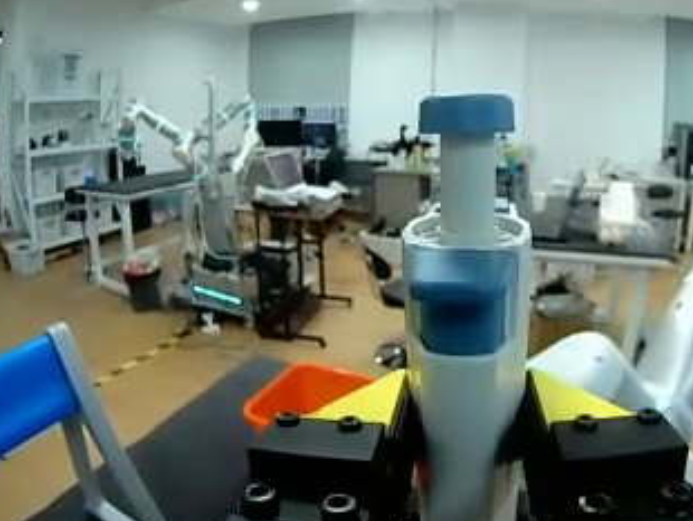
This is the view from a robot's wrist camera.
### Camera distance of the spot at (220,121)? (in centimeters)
Around 334.6 centimeters.

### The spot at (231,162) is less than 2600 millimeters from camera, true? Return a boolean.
False

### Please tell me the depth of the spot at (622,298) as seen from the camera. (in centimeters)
That's 286.2 centimeters.

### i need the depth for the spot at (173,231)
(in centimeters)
It's 491.8 centimeters away.

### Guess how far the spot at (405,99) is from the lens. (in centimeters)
The spot at (405,99) sits about 518.3 centimeters away.

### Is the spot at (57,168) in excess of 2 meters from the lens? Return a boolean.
True

